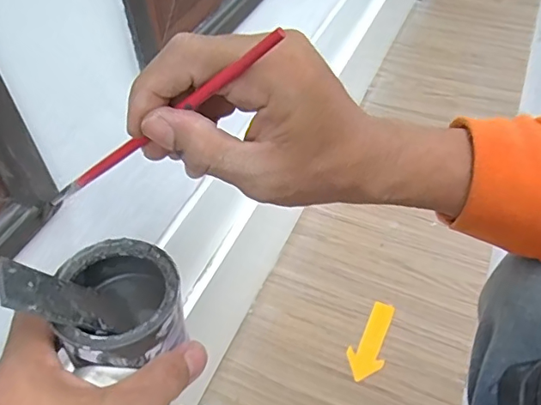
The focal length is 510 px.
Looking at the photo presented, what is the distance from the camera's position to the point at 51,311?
0.237m

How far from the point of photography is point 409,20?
1.244 m

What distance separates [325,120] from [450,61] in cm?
100.4

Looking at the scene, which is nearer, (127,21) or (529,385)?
(529,385)

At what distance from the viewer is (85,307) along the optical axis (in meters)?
0.258

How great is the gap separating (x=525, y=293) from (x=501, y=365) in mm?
46

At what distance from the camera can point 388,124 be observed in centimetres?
27.2

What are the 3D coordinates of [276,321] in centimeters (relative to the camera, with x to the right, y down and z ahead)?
(0.9, 16.7, 71.2)

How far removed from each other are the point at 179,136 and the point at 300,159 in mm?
56

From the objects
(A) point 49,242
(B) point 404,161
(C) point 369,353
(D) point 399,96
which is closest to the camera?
(B) point 404,161

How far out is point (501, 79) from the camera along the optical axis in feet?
3.502

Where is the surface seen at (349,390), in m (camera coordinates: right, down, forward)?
(0.100, 0.239, 0.643)

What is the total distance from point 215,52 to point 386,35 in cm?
114.1

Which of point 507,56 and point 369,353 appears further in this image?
point 507,56

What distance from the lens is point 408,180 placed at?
0.872 ft

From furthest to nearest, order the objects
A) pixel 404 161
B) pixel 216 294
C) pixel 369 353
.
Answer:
1. pixel 216 294
2. pixel 369 353
3. pixel 404 161

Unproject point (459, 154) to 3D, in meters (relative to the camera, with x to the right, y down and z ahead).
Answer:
(0.100, -0.025, 0.269)

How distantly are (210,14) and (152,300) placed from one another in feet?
0.824

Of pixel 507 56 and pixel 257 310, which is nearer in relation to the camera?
pixel 257 310

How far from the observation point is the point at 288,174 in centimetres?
23.6

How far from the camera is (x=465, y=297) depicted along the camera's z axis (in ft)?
2.397

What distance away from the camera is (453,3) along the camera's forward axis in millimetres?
1290

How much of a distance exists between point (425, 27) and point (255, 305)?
0.856m
